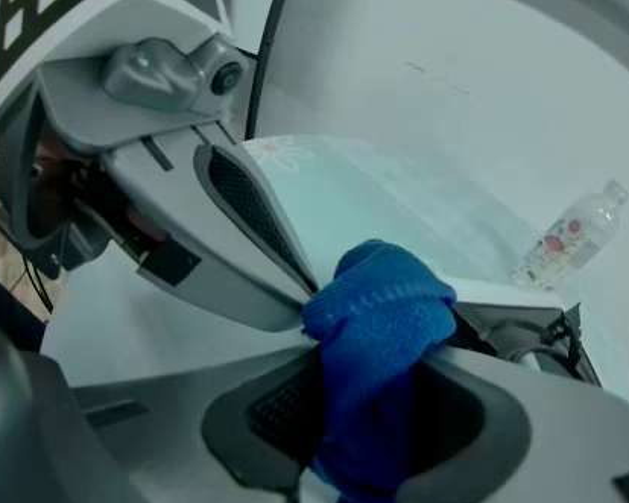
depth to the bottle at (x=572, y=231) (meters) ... 0.197
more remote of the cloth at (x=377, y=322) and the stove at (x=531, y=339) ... stove
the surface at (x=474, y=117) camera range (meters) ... 0.509
